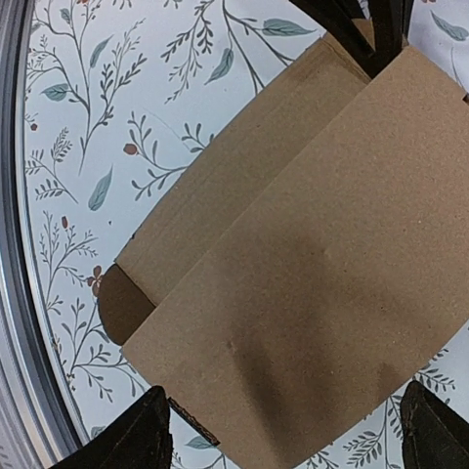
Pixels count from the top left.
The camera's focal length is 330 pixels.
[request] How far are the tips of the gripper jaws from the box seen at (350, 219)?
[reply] My estimate: 0.067 metres.
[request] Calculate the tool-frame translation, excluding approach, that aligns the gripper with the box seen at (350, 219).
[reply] It's 0.024 metres to the right and 0.042 metres up in the gripper's frame.
